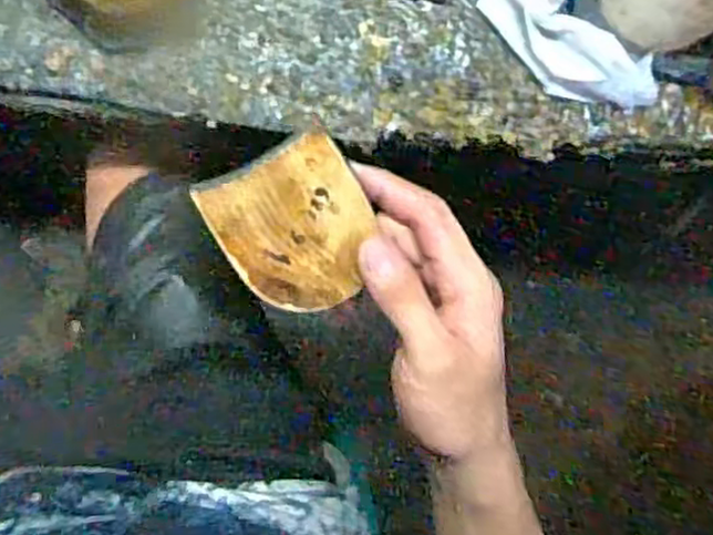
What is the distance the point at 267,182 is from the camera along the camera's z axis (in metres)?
0.380

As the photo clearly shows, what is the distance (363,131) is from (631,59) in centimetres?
17.9

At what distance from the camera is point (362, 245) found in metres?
0.385

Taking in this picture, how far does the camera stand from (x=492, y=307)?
0.384 m

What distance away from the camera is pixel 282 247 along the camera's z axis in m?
0.389

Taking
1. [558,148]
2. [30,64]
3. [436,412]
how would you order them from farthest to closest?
1. [558,148]
2. [30,64]
3. [436,412]

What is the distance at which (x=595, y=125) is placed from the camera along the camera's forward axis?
529mm

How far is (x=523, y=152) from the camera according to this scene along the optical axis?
531 mm

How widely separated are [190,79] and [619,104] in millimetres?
279

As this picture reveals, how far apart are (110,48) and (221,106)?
0.081 metres

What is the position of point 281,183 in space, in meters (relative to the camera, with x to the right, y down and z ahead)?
(-0.037, -0.042, 0.381)

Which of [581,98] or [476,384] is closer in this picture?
[476,384]

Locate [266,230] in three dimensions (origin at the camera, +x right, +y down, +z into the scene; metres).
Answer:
(-0.045, -0.018, 0.385)

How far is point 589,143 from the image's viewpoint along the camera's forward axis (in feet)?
1.749

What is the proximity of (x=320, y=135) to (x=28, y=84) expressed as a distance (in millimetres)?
227

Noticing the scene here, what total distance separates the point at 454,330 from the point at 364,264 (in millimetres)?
54

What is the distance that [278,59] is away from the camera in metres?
0.507

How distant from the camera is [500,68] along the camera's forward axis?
0.518 m

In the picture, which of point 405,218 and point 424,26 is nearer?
point 405,218

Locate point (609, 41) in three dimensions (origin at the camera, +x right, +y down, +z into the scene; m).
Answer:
(0.160, -0.144, 0.503)

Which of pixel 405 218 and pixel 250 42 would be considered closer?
pixel 405 218

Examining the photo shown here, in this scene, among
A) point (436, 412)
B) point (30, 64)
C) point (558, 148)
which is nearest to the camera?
point (436, 412)

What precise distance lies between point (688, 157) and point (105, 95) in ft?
1.292
